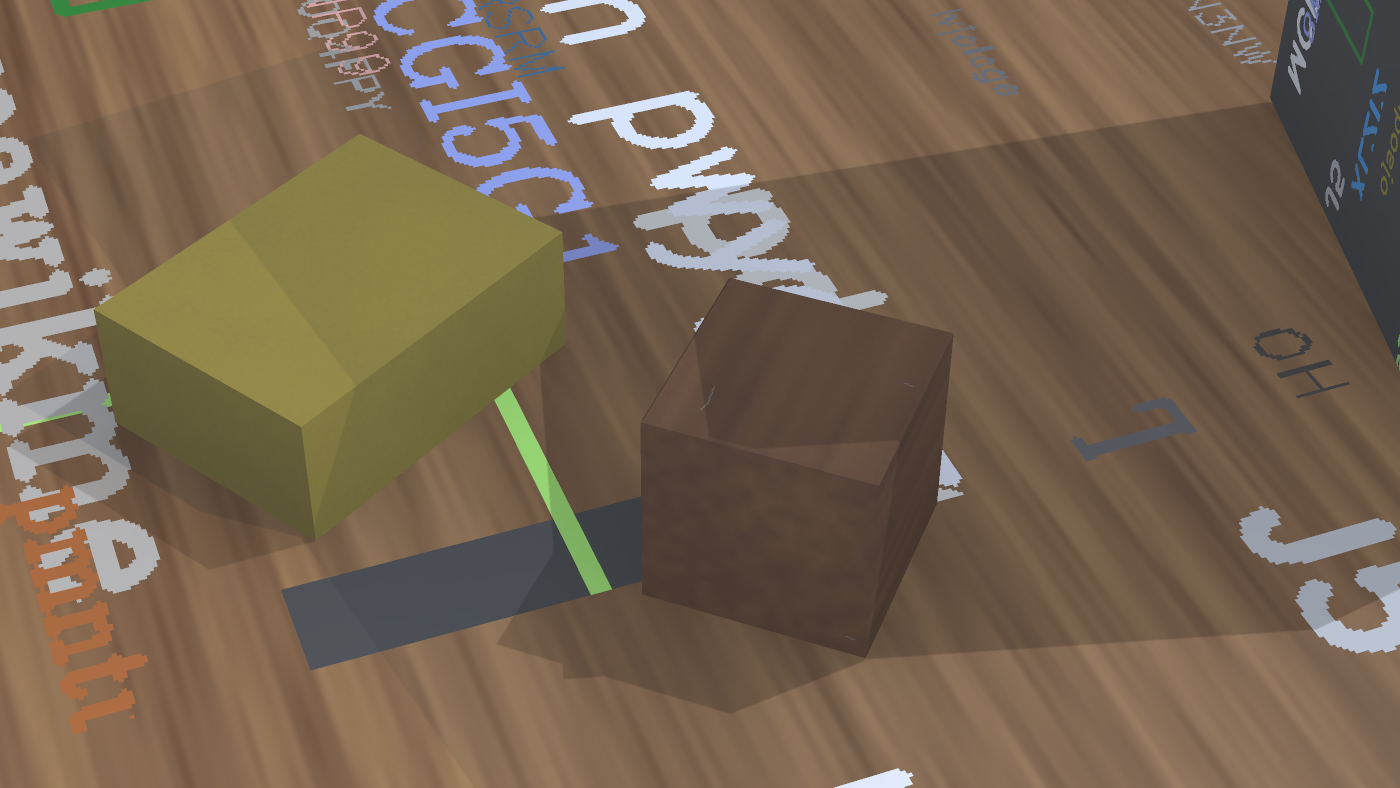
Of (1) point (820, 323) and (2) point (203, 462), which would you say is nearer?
(1) point (820, 323)

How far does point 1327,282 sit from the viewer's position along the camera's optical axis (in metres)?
0.38

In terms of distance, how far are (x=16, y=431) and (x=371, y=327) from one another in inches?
2.16

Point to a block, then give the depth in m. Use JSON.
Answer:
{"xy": [334, 332], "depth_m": 0.332}

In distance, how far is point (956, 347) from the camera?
14.29 inches

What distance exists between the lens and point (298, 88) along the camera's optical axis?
1.351 feet

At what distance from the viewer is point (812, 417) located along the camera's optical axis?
1.000 feet

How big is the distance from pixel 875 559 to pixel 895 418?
0.057 feet

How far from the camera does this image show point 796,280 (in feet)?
1.23

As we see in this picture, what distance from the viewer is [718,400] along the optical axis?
1.007 ft

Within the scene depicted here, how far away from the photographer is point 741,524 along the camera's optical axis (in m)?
0.31

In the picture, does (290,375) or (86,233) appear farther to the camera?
(86,233)

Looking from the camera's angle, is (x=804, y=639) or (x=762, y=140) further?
(x=762, y=140)

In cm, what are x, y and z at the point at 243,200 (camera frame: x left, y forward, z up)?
(7.1, 38.8, 3.0)

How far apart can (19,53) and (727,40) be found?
0.391 feet

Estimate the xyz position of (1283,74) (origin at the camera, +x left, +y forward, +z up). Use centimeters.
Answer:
(-9.4, 40.3, 5.2)

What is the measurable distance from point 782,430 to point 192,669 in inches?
3.17

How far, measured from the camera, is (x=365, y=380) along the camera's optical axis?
0.33m
